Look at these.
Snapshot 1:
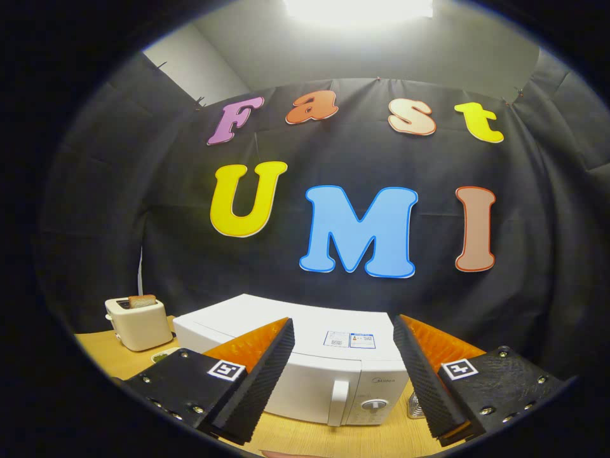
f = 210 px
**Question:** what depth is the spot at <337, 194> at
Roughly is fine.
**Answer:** Close to 60 centimeters.

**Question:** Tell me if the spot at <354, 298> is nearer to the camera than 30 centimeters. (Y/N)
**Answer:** N

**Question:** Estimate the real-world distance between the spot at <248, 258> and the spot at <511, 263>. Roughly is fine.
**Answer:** Around 84 centimeters, point to point.

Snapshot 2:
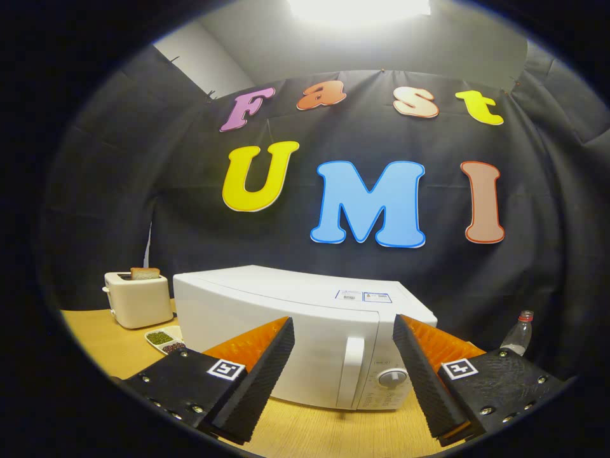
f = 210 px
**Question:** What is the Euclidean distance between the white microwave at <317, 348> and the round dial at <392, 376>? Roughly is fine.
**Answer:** It comes to 11 centimeters.

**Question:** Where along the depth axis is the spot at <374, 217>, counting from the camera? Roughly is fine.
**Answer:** The depth is 55 centimeters.

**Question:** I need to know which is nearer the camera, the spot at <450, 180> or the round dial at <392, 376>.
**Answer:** The round dial at <392, 376>, by the look of it.

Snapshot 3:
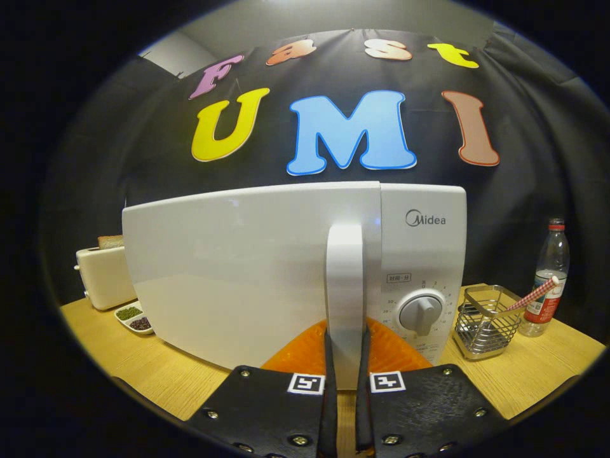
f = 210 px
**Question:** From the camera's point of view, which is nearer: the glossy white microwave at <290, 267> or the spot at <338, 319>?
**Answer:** That's the spot at <338, 319>.

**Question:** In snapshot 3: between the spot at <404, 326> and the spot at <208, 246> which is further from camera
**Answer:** Probably the spot at <208, 246>.

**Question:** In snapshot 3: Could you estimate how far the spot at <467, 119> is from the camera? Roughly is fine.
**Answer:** Somewhere near 36 centimeters.

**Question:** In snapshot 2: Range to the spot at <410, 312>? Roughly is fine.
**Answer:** I'd say 21 centimeters.

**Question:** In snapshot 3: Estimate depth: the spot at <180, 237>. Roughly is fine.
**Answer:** I'd estimate 17 centimeters.

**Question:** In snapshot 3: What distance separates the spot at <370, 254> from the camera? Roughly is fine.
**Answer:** The camera is 14 centimeters from the spot at <370, 254>.

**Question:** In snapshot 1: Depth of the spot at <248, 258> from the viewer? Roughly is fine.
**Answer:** Roughly 66 centimeters.

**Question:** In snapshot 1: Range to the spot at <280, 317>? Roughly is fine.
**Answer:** Maybe 40 centimeters.

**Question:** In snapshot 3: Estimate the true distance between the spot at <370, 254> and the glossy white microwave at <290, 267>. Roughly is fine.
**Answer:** Around 6 centimeters.

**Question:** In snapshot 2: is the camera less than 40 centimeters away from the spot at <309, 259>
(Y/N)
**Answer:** N

